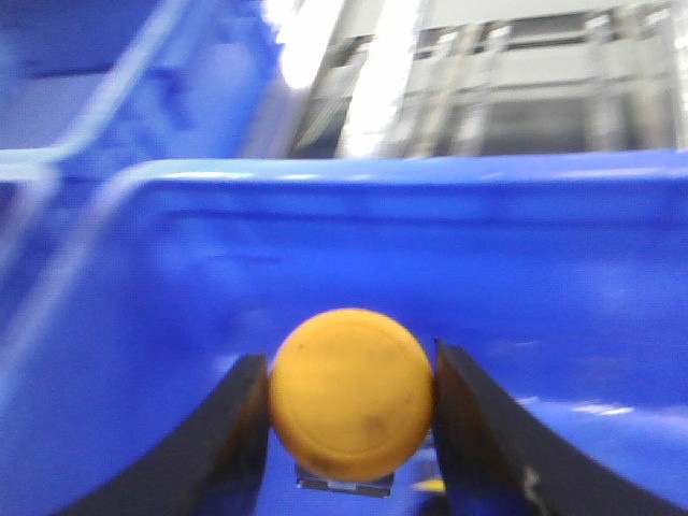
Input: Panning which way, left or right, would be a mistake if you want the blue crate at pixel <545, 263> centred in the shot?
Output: Left.
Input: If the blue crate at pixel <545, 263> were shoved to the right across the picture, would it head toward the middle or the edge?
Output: The edge.
